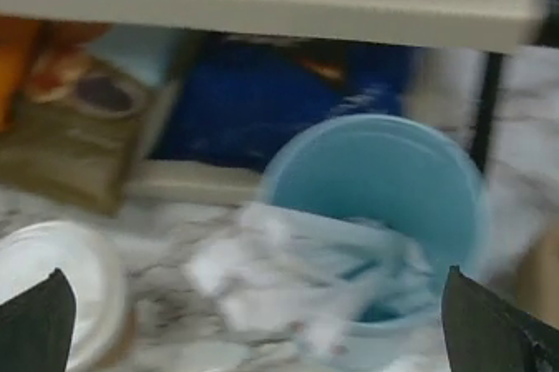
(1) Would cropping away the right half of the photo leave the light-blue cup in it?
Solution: No.
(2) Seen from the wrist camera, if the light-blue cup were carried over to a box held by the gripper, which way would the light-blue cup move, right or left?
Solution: Left.
